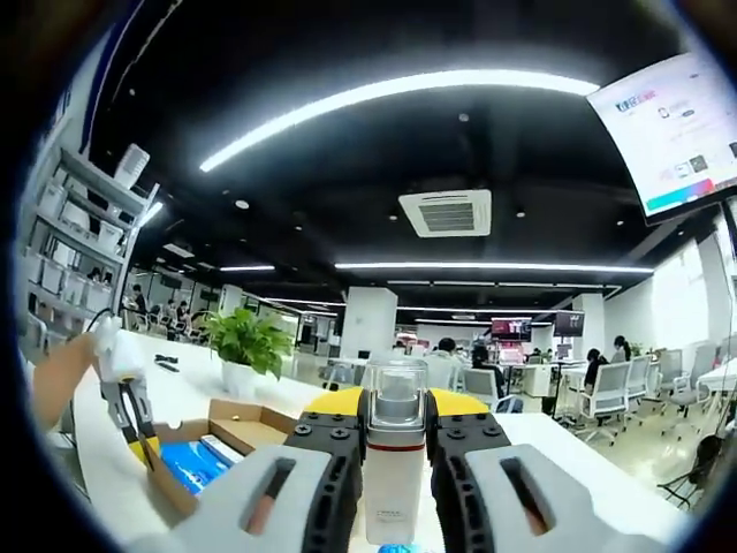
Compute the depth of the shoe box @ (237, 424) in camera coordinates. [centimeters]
It's roughly 32.8 centimeters from the lens.
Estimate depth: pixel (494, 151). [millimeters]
Roughly 1853 millimeters.
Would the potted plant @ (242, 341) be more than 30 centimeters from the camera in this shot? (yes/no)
Yes
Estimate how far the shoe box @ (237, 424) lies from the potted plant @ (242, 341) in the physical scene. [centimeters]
Around 46.1 centimeters, point to point.
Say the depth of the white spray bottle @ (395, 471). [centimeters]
About 8.6 centimeters.
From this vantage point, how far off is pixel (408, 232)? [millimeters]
Somewhere near 3352 millimeters.
